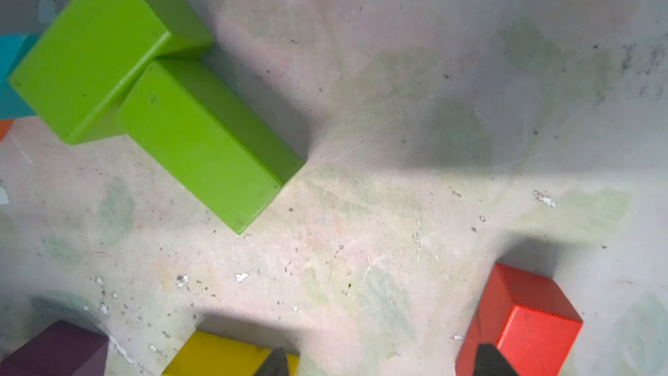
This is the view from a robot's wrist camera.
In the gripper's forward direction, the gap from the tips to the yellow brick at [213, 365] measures 1.7 inches.
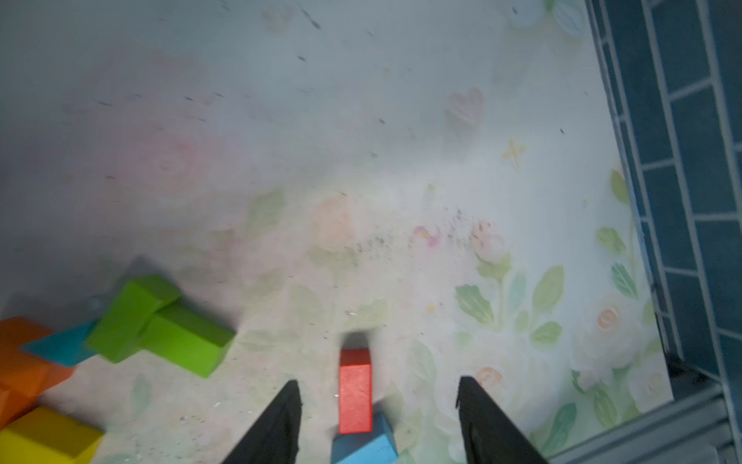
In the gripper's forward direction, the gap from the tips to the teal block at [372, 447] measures 2.8 inches.
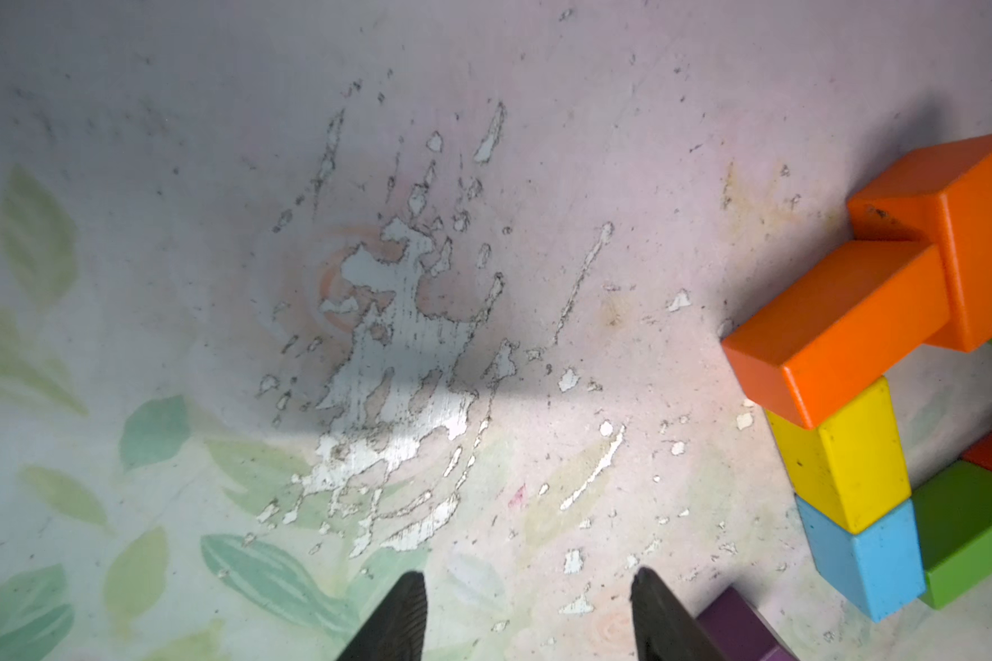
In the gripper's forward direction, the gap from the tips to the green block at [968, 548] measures 2.0 inches.
